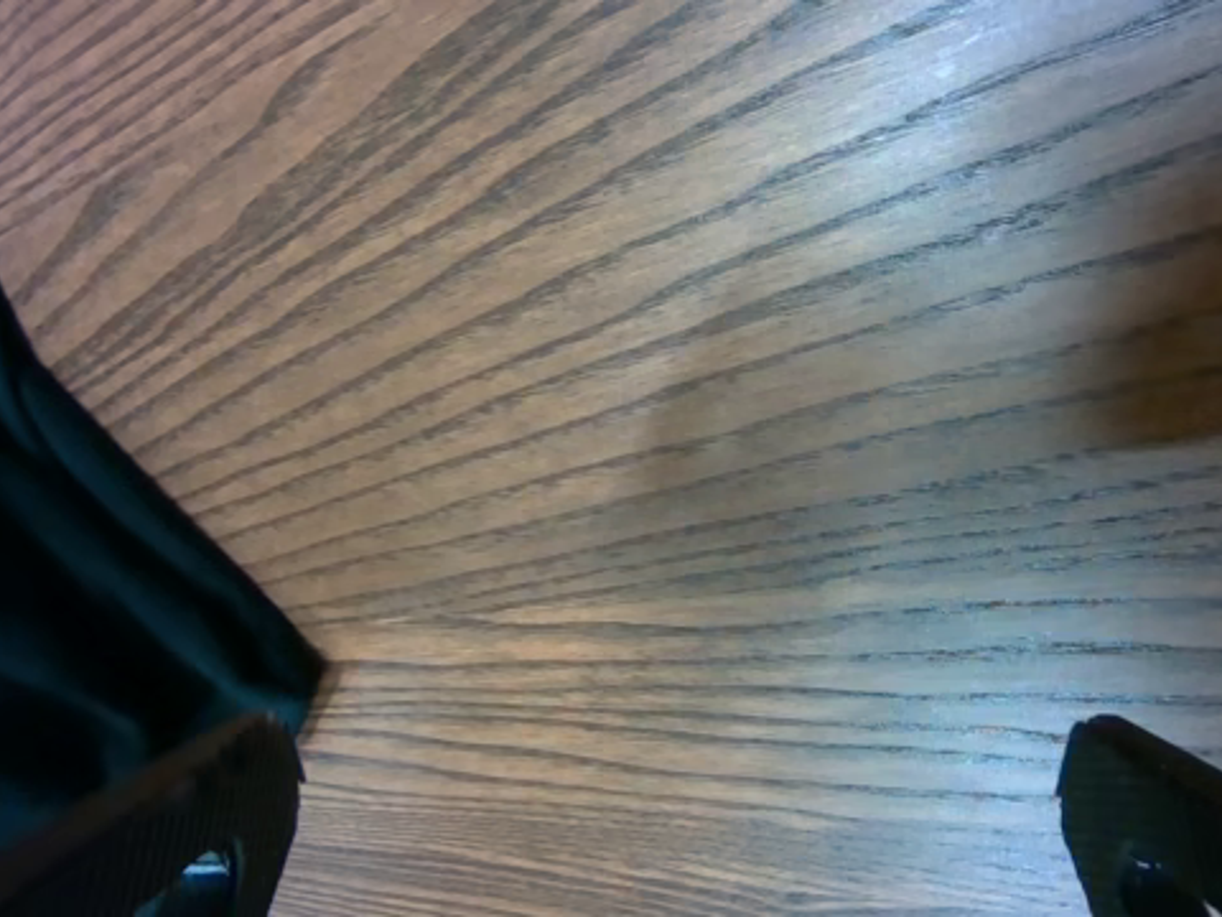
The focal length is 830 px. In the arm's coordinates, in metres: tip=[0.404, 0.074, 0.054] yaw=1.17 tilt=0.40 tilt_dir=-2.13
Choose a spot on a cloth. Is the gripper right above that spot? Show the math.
Cloth: at (82, 638)
Spot straight below the gripper: (812, 536)
Error right in the image ≈ -0.212 m
Error up in the image ≈ -0.073 m
Image right, in the arm's axes = (cos(yaw), sin(yaw)) = (cos(1.17), sin(1.17)) = (0.390, 0.921)
Image up, in the arm's axes = (-sin(yaw), cos(yaw)) = (-0.921, 0.390)
Move = error right · image right + error up · image up = -0.212 · (0.390, 0.921) + (-0.073) · (-0.921, 0.390) = (-0.015, -0.224) m
Target = tip + move = (0.404, 0.074) + (-0.015, -0.224) = (0.389, -0.150) m
Distance to move = √((-0.015)² + (-0.224)²) = 0.225 m
Lined up (within 0.02 m)? 0.225 ≥ 0.02, so no
